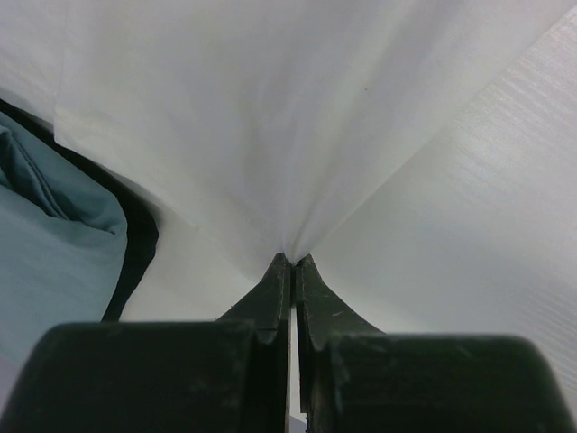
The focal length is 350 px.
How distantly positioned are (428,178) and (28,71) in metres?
0.18

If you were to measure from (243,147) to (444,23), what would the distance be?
8.2 centimetres

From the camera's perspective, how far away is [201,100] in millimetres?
136

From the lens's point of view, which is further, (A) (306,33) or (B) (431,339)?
(A) (306,33)

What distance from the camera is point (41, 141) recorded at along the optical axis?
163mm

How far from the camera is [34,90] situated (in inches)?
6.39

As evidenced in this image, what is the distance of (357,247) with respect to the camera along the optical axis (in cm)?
16.3

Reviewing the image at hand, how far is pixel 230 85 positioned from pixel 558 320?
0.560 ft

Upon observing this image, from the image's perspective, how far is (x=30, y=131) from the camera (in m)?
0.17

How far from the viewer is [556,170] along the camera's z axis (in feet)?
0.37

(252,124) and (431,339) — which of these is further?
(252,124)

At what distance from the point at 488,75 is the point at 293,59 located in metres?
0.06

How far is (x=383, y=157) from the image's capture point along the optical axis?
128 mm

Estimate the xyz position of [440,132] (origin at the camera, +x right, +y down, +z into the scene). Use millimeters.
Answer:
(49, -28, 117)

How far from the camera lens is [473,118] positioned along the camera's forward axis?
0.11 metres

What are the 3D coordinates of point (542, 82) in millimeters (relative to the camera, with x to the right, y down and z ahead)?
(71, -38, 99)

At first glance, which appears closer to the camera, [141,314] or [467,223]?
[467,223]
